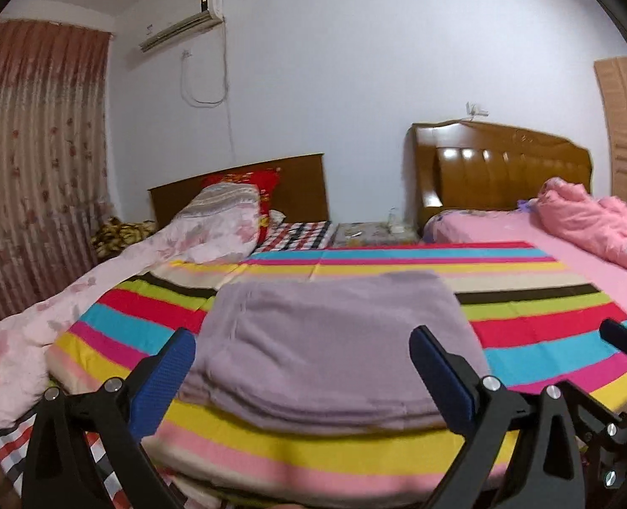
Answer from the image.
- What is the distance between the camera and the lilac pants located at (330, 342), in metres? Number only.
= 0.26
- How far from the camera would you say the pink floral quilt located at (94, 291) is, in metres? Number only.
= 0.65
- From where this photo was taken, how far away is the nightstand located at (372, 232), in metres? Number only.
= 1.53
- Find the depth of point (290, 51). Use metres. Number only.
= 1.43
